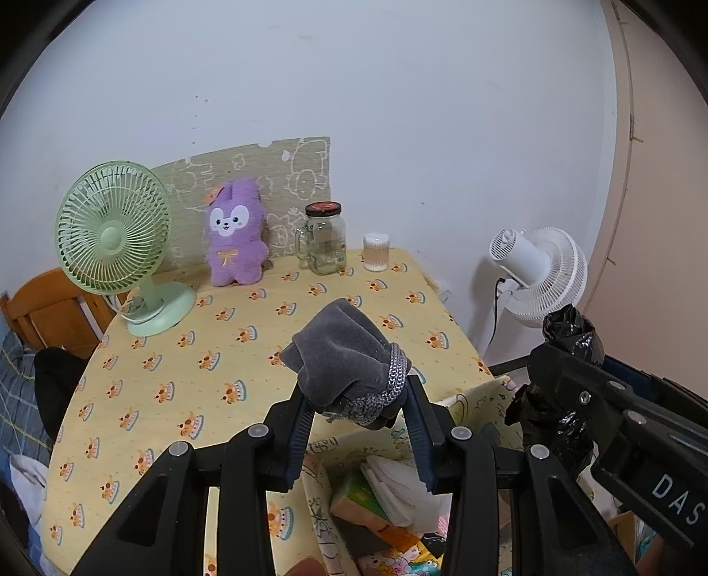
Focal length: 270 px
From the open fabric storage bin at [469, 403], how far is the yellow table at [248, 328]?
Roughly 352 millimeters.

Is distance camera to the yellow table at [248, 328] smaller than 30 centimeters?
No

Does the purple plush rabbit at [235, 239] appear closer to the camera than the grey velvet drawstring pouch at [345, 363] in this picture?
No

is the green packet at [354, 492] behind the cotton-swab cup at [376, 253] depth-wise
No

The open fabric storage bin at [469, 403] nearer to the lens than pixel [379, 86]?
Yes

